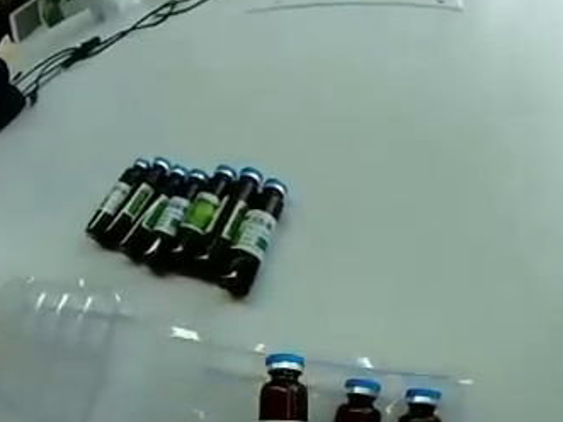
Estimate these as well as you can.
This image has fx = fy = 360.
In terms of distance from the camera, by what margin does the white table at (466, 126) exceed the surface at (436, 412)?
10.4 cm
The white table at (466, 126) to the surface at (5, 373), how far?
38.1 cm
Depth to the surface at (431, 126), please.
23.6 cm
